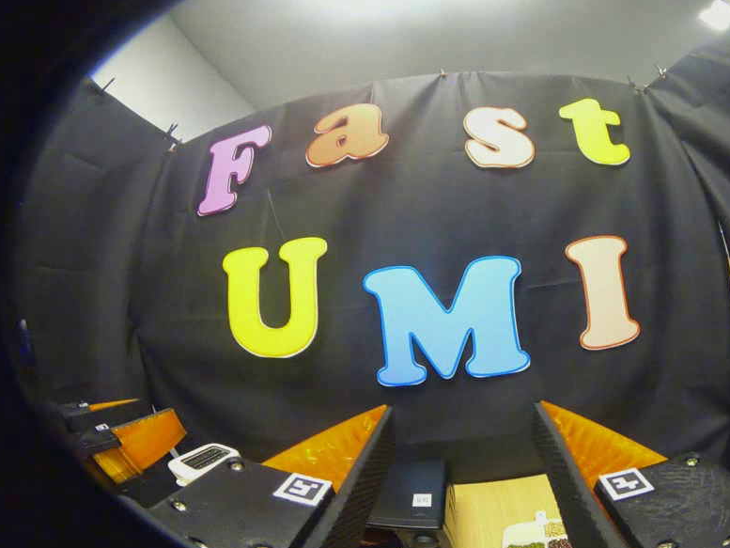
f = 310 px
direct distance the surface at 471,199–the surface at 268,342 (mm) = 597
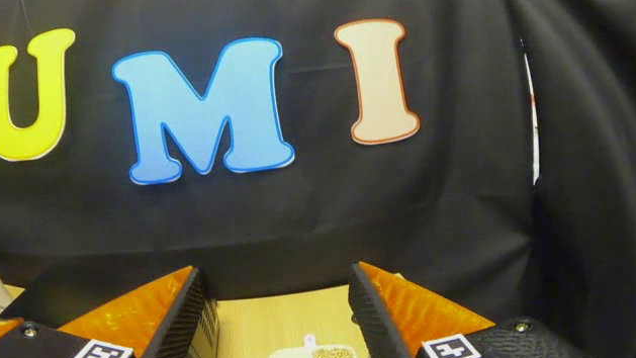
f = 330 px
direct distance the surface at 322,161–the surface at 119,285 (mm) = 550
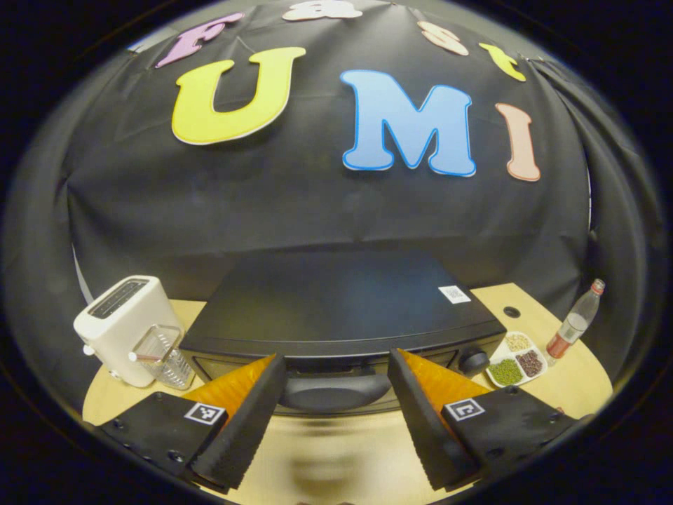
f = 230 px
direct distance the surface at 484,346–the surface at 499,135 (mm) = 639
